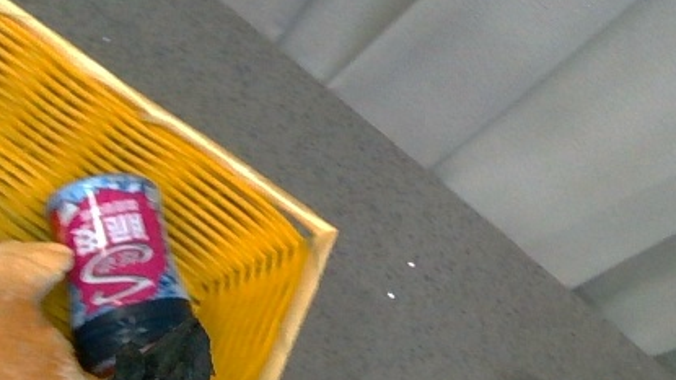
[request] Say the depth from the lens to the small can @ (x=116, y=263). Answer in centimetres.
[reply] 26.5 centimetres
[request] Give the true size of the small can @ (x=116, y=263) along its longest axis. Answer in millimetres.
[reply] 73 millimetres
